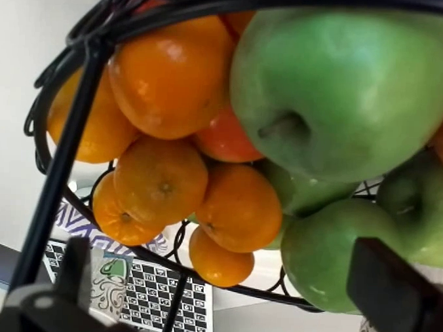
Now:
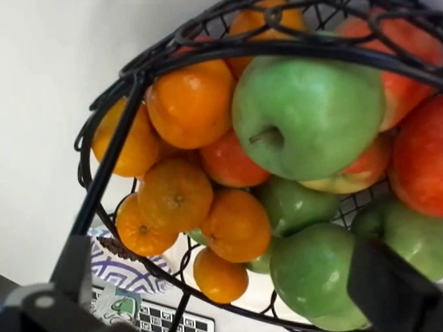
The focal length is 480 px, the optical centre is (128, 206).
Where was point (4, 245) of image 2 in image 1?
out of view
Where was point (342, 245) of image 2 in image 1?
[373, 229]
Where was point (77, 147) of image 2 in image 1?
[28, 131]
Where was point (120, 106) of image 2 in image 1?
[74, 82]
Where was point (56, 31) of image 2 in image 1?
out of view
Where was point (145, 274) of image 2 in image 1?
hidden
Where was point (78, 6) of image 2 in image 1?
out of view
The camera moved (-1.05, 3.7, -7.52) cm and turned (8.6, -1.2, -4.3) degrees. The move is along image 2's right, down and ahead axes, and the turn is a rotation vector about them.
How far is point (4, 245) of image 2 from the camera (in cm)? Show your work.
Same point in image 1: out of view, so can't triangulate
Depth: about 87.2 cm
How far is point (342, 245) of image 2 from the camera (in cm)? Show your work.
Same point in image 1: (373, 229)
Lens distortion: small
With the camera's turn undone = (373, 229) rotated by (-8.6, 1.2, 4.3) degrees = (386, 322)
Parallax in y = 322 - 245 = 77 px
Pixels from centre = 322 - 206 = 116 px
Depth = (focal length * move down - pixels from centre * move ahead) / parallax = (480 * 3.7 - 116 * (-7.52)) / 77 = (1776 - (-872.32)) / 77 = 2648.32 / 77 = 34.4 cm
